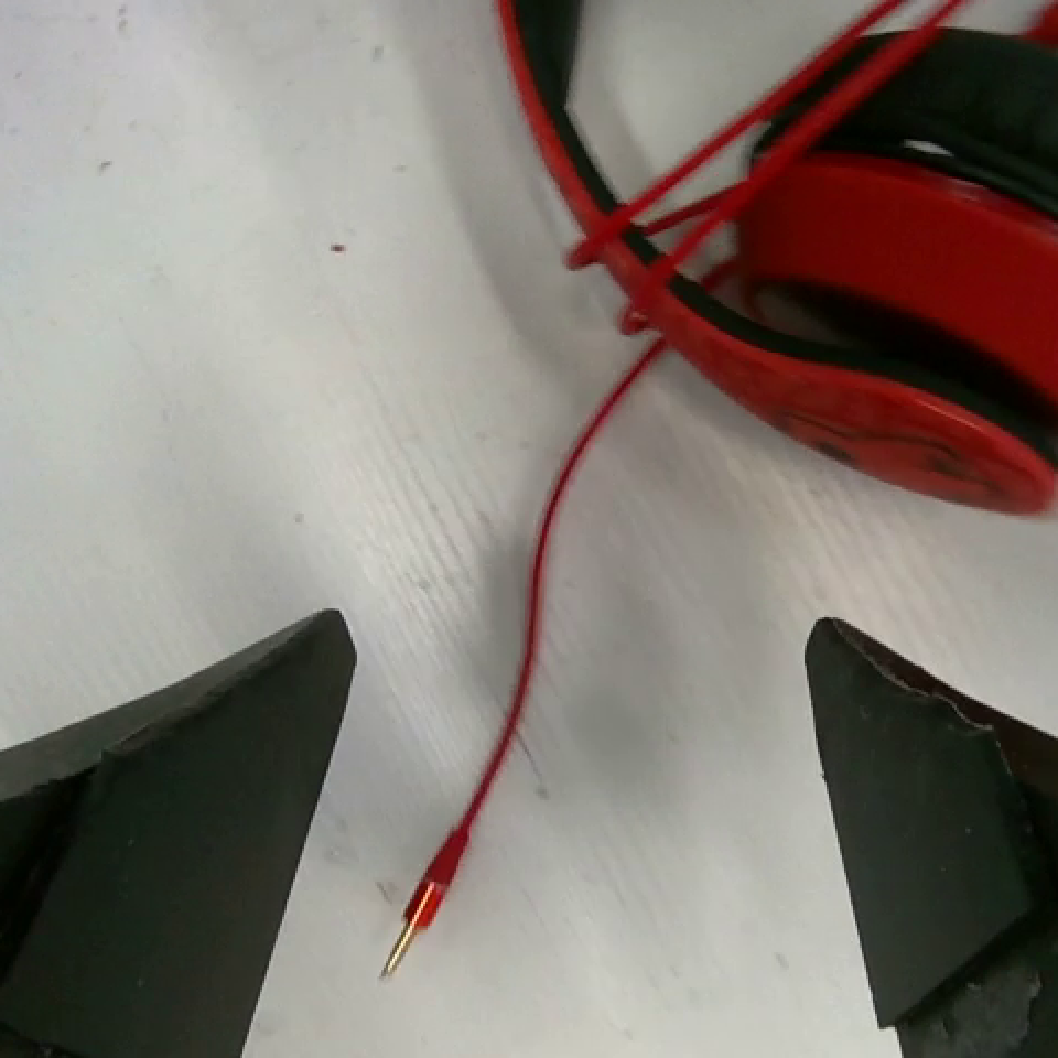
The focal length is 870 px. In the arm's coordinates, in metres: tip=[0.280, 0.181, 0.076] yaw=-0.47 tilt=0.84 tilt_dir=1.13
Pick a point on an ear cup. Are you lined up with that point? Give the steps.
Ear cup: at (997, 111)
Going straight down, the gripper lands at: (594, 599)
Error right in the image ≈ 0.060 m
Error up in the image ≈ 0.079 m
Image right, in the arm's axes = (cos(yaw), sin(yaw)) = (cos(-0.47), sin(-0.47)) = (0.892, -0.453)
Image up, in the arm's axes = (-sin(yaw), cos(yaw)) = (0.453, 0.892)
Move = error right × image right + error up × image up = 0.060 × (0.892, -0.453) + 0.079 × (0.453, 0.892) = (0.089, 0.043) m
New position = tip + move = (0.280, 0.181) + (0.089, 0.043) = (0.369, 0.224) m
Length of the move = √(0.089² + 0.043²) = 0.099 m
Lined up (within 0.02 m)? 0.099 ≥ 0.02, so no
